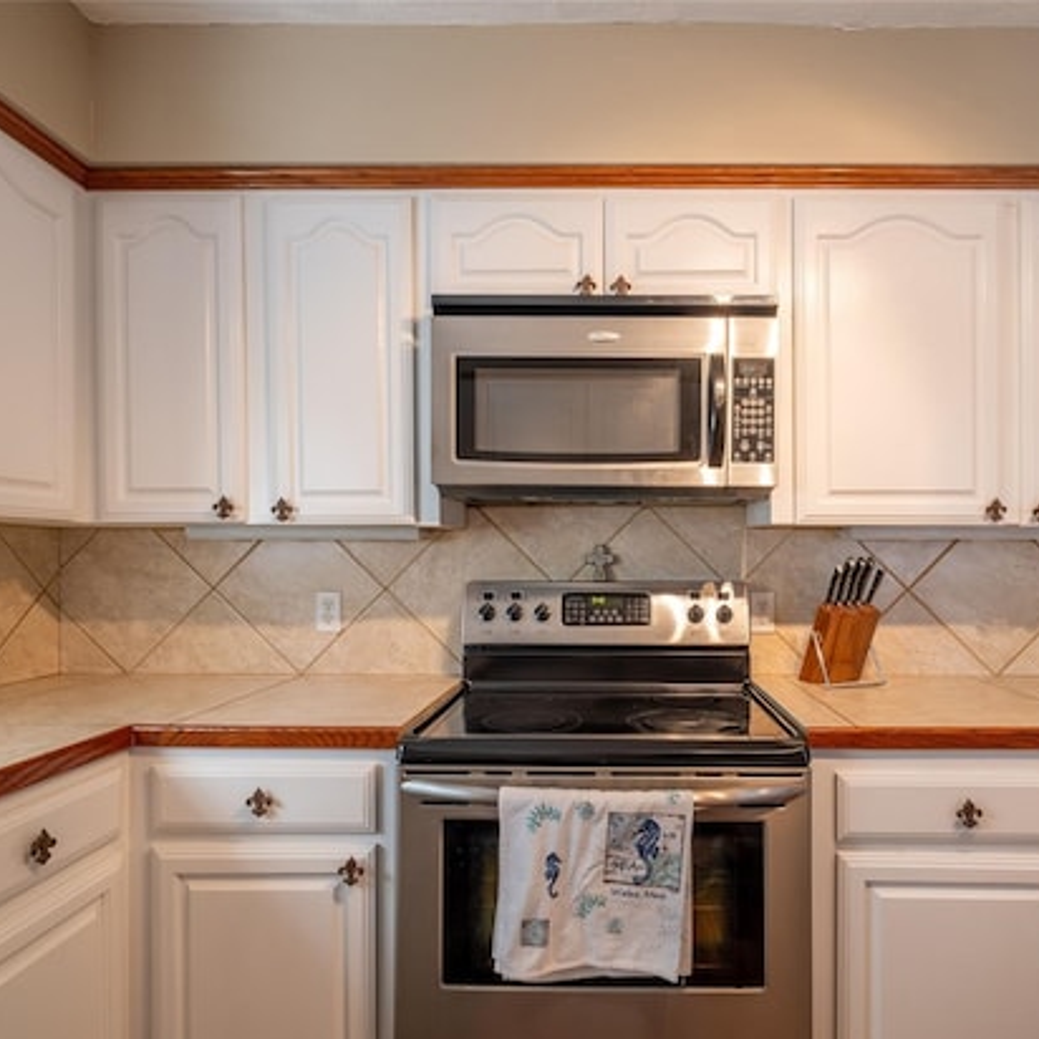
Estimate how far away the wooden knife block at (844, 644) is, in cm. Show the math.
Edges: (799, 679), (876, 608)
Actual size: about 26.4 cm
Size in the image = sqrt((876 - 799)^2 + (679 - 608)^2) = 105 px
Focal length: about 760 px
Depth = focal length * actual size / size in the image = 760 * 26.4 / 105 = 191.1 cm
